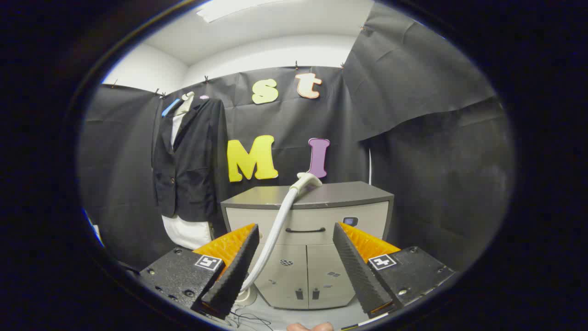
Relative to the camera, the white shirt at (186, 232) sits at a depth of 43.7 centimeters.
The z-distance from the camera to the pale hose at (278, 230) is 34.3 centimeters.
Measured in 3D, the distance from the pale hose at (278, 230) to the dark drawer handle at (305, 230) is 10.2 centimeters.
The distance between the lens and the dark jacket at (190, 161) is 48.3 centimeters.
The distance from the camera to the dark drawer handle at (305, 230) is 40.8 centimeters.
